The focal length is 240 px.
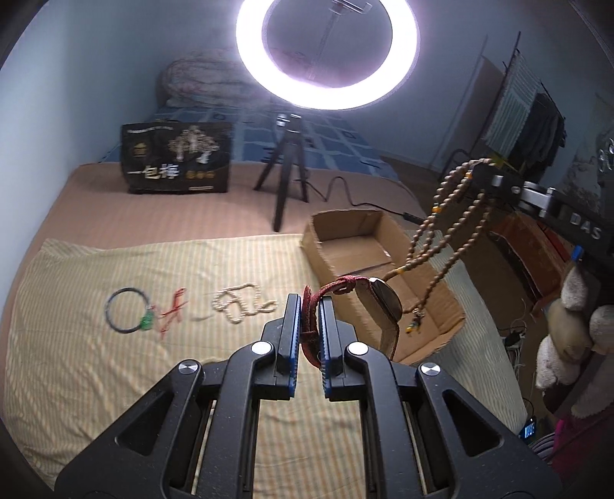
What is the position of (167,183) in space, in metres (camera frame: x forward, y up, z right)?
(0.406, 0.118, -0.280)

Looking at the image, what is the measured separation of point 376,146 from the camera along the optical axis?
181.0 centimetres

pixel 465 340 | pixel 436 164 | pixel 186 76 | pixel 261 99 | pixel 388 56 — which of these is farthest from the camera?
pixel 436 164

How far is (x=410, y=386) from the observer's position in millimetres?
62

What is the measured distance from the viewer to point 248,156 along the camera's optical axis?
0.630 m

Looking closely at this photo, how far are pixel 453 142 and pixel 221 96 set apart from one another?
205.6 centimetres

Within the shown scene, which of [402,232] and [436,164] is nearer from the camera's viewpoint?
[402,232]

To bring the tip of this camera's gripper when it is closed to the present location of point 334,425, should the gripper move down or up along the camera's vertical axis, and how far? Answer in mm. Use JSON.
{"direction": "down", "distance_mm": 178}

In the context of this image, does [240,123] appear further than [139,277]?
Yes

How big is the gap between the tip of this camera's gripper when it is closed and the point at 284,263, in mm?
242

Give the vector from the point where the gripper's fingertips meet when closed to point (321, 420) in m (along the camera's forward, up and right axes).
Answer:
(0.085, -0.170, 0.016)

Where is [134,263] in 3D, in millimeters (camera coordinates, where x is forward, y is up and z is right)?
(292, -32, -264)

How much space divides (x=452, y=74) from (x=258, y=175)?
199.6cm

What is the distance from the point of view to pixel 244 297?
0.312m

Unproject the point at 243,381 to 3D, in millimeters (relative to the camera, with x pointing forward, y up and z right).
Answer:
(62, -43, -20)

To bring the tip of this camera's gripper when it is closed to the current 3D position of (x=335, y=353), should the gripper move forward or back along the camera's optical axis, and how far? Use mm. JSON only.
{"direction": "back", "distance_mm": 52}

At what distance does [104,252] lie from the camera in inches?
10.99

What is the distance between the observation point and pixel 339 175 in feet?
2.093

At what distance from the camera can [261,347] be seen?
0.079 meters

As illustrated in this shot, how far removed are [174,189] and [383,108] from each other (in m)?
1.700

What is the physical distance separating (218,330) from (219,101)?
104.8cm

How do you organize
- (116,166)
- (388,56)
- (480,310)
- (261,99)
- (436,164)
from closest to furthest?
1. (388,56)
2. (480,310)
3. (116,166)
4. (261,99)
5. (436,164)

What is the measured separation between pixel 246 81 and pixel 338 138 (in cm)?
50.9

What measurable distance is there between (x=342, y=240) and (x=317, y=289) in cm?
12.5

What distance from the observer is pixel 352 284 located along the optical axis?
0.433 ft

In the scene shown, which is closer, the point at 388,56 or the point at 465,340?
the point at 388,56

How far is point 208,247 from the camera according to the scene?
35.4cm
